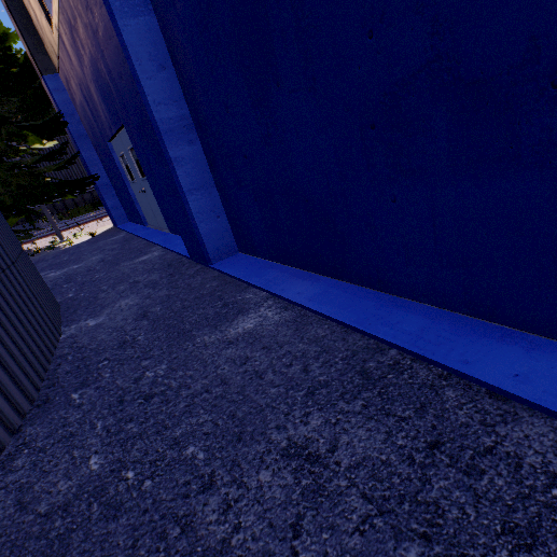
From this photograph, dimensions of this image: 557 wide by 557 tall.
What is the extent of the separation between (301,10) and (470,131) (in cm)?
147

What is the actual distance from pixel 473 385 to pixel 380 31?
6.65 ft

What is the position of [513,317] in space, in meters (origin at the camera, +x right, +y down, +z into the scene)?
(1.41, 0.24, 1.99)

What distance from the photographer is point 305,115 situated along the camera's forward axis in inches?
110

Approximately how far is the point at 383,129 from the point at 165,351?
8.30ft

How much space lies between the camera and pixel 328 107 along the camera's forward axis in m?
2.56

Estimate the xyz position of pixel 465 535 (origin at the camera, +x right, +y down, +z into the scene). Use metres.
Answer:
(0.68, 0.94, 1.17)

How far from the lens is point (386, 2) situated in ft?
6.23

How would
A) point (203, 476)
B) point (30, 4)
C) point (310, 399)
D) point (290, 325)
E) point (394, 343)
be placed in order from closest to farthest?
1. point (203, 476)
2. point (310, 399)
3. point (394, 343)
4. point (290, 325)
5. point (30, 4)

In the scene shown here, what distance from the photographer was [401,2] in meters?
1.83

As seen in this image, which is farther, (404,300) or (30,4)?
(30,4)

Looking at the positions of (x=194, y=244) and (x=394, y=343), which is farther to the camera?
(x=194, y=244)

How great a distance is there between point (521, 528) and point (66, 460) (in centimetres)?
247

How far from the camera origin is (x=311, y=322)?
9.46ft

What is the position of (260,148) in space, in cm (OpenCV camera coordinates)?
(-18, -130, 357)

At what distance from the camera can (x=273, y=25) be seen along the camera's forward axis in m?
2.69

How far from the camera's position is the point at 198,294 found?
14.1 feet

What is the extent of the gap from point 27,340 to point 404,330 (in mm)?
3463

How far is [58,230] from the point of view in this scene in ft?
45.8

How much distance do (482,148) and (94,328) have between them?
4306 millimetres

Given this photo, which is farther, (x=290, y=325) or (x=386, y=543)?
(x=290, y=325)

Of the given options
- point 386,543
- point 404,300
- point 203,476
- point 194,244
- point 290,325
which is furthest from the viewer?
point 194,244

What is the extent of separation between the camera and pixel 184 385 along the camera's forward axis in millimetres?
2584
